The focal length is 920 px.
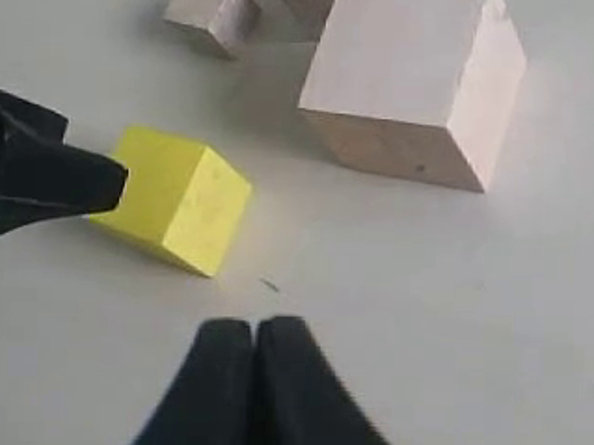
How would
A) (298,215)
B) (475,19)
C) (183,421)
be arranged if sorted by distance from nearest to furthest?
(183,421) → (475,19) → (298,215)

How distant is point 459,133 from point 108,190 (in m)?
0.17

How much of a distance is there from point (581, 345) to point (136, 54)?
34.7 cm

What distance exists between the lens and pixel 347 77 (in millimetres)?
450

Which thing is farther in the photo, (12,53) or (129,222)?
(12,53)

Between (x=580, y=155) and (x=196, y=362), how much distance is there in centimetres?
40.4

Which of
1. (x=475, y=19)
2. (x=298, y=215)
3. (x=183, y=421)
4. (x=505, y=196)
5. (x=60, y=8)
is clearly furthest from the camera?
(x=60, y=8)

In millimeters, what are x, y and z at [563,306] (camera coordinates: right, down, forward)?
(125, 39, 451)

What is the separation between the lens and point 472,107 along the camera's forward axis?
445 millimetres

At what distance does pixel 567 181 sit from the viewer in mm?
472

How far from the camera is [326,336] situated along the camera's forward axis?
492 mm

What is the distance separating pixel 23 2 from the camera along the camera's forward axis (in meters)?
0.69

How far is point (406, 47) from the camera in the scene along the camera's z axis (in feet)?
1.45

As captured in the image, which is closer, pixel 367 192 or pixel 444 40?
pixel 444 40

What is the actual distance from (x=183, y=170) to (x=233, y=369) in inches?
15.55

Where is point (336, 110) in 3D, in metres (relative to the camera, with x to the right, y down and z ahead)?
(0.019, -0.054, 0.446)

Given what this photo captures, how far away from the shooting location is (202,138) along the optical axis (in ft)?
1.88

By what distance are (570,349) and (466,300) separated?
5.3 centimetres

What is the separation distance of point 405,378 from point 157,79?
10.44 inches

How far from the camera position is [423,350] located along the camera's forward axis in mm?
469

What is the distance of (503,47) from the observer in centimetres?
46.7

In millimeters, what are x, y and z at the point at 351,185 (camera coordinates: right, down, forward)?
(30, -21, 518)

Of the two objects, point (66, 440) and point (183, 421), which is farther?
point (66, 440)
